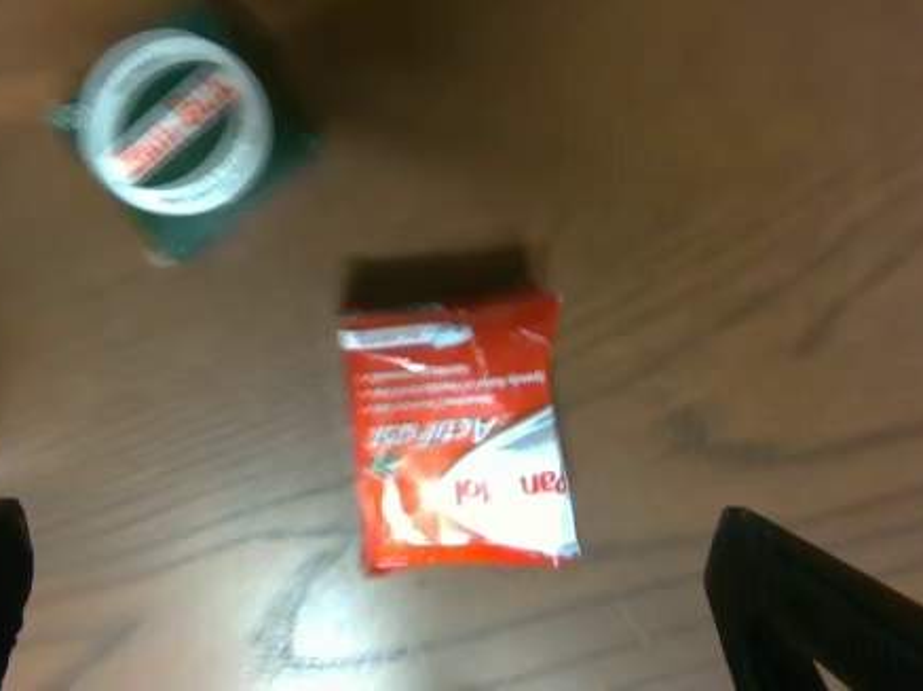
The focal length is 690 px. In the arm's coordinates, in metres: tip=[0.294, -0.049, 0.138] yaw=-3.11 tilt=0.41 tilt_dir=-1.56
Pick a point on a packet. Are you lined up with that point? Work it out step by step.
Packet: pixel (461, 472)
Where the gripper would land: (365, 415)
Gap right in the picture ≈ 0.029 m
Gap up in the picture ≈ -0.017 m
Picture right, in the arm's axes = (cos(yaw), sin(yaw)) = (cos(-3.11), sin(-3.11)) = (-1.000, -0.032)
Picture up, in the arm's axes = (-sin(yaw), cos(yaw)) = (0.032, -1.000)
Move = gap right · picture right + gap up · picture up = 0.029 · (-1.000, -0.032) + (-0.017) · (0.032, -1.000) = (-0.030, 0.016) m
Target = tip + move = (0.294, -0.049) + (-0.030, 0.016) = (0.264, -0.033) m
Length of the move = √((-0.030)² + 0.016²) = 0.034 m
Lined up (within 0.02 m)? 0.034 ≥ 0.02, so no
